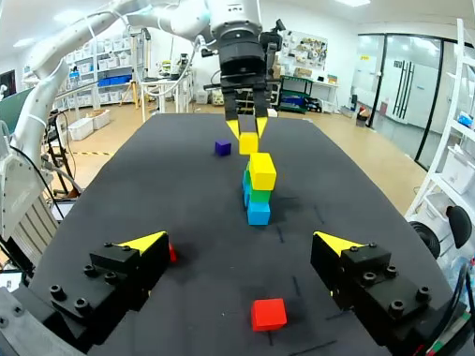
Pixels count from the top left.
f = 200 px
Cropping away the upper part of the picture bit by bit, which of the yellow cube @ (263, 174) or the red cube @ (270, 317) is the last to remain? -> the red cube
If this picture were rotated 90 degrees counterclockwise, which of the blue cube @ (259, 212) or the red cube @ (270, 317) would be further left? -> the blue cube
